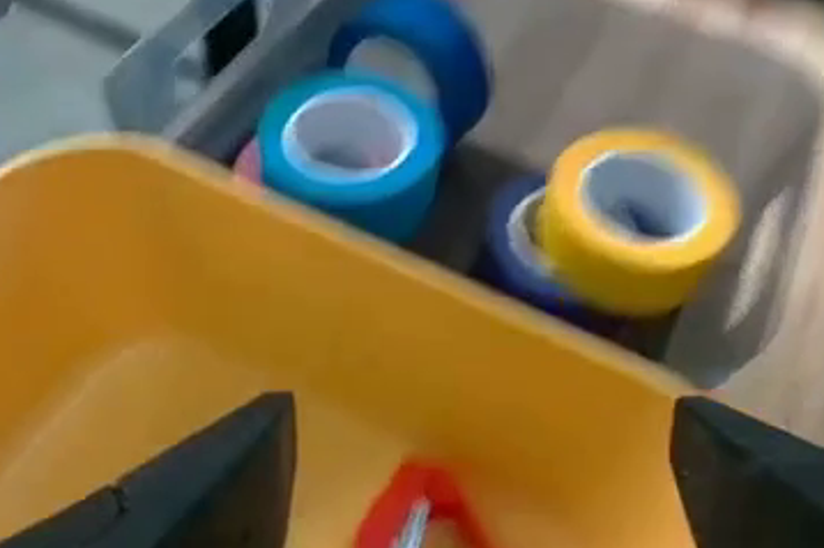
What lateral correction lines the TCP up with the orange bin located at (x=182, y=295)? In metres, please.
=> Left 0.087 m
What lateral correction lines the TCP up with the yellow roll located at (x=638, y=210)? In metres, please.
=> Right 0.065 m
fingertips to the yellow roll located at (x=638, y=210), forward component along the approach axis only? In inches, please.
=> 6.3 in
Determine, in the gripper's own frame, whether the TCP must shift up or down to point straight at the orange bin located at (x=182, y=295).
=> Down
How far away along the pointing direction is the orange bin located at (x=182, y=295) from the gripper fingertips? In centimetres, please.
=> 12.9 cm
